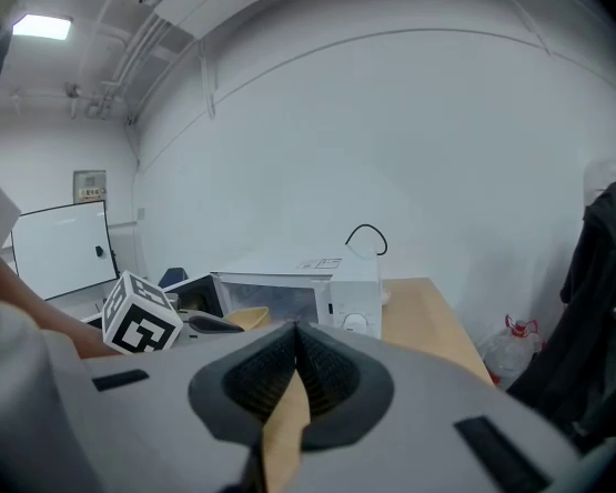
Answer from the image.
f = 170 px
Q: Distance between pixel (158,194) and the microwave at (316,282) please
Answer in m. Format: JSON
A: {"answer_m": 1.937}
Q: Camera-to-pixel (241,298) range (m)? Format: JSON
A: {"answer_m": 0.491}
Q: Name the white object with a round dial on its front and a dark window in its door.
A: A microwave
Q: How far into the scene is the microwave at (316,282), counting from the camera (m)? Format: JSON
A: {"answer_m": 0.314}
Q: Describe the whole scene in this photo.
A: A gripper with dark fingertips reaches toward a white appliance with its door open, set on a wooden tabletop against a plain white wall. A cube with black-and-white square markers is at the left, with a whiteboard further back. Dark fabric hangs on the right near a clear plastic bottle or bag, and pipes run along the ceiling.
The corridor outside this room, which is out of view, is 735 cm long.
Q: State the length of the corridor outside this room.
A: The corridor outside this room is 735 cm long.
